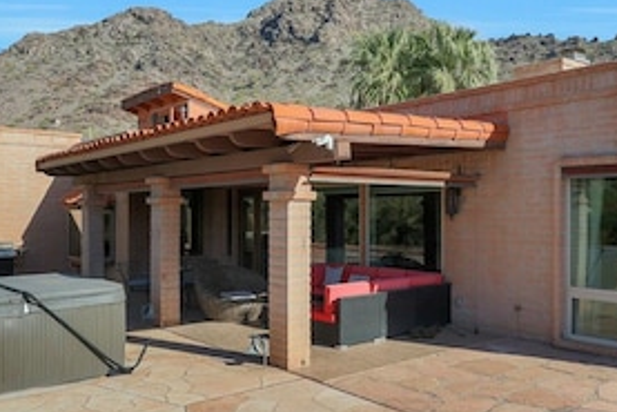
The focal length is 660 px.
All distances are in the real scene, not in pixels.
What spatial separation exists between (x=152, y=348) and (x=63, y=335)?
6.51 ft

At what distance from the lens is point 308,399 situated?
6.93 meters

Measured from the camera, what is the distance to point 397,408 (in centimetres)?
648

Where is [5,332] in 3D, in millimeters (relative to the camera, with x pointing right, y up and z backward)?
(-3246, -1404, -7698)

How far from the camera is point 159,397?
23.9 ft

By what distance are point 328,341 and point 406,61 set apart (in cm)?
1450

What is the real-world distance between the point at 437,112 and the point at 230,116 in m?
4.92

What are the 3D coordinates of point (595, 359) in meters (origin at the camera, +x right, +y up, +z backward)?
(3.89, -2.08, -8.34)

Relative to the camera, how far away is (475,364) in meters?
8.26

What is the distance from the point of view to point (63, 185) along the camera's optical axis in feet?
77.9

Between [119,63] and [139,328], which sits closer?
[139,328]

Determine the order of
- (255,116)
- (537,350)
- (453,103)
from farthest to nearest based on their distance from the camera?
(453,103)
(537,350)
(255,116)

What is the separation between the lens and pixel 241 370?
8360mm

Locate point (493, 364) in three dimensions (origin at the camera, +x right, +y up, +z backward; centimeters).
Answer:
(243, -206, -824)

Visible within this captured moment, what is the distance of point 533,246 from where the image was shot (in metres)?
9.50

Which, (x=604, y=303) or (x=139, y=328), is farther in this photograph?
(x=139, y=328)

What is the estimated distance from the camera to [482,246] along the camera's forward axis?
1036 cm

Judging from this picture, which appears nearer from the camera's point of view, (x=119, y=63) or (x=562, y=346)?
(x=562, y=346)

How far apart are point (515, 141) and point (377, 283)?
3.08 metres

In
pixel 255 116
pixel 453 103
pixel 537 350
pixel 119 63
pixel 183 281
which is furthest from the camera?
pixel 119 63

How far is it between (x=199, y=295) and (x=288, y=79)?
6079cm

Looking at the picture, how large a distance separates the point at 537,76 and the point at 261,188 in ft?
28.4

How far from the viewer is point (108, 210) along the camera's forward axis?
21.7 m
